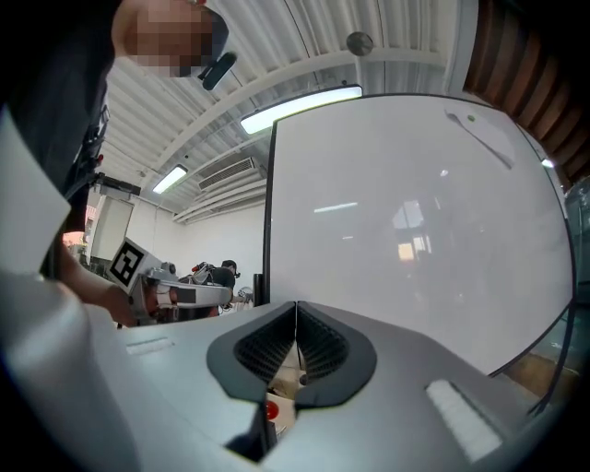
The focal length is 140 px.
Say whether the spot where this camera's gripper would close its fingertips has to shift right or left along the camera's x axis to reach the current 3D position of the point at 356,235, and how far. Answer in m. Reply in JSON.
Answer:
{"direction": "right", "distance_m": 0.130}

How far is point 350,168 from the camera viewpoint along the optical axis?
12.27 inches

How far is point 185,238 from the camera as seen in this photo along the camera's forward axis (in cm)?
343.0

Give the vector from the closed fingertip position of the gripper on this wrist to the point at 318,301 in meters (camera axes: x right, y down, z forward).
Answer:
(0.052, 0.087, 0.157)

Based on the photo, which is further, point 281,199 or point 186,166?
point 186,166

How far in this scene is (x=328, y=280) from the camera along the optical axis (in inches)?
10.57

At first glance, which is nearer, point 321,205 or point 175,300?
point 175,300

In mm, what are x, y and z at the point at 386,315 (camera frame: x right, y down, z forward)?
(170, 156, 211)

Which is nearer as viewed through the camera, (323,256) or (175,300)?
(175,300)

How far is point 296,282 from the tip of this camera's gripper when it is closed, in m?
0.191

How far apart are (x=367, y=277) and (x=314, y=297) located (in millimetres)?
111

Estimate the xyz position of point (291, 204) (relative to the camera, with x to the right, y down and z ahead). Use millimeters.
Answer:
(-12, -72, 342)

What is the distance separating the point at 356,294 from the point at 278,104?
152.4 cm

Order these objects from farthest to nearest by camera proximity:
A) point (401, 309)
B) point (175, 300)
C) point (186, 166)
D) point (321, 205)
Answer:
point (186, 166), point (321, 205), point (401, 309), point (175, 300)

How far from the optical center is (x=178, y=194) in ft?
8.889

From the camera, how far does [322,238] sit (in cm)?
29.5

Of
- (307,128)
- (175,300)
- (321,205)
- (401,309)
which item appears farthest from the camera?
(307,128)

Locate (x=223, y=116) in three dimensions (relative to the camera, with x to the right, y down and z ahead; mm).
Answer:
(-914, -1460, 1321)

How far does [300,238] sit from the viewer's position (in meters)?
0.312

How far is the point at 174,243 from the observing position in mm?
3230

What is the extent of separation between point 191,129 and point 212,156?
2.182 ft

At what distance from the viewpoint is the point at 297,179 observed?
1.170 ft

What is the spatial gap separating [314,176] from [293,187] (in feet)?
0.203

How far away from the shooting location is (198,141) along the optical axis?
1592mm

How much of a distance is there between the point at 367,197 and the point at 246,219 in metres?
2.809

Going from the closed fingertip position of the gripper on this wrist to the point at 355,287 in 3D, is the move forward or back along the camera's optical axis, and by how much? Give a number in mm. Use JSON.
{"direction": "forward", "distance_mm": 141}

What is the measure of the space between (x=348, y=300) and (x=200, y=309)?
0.838ft
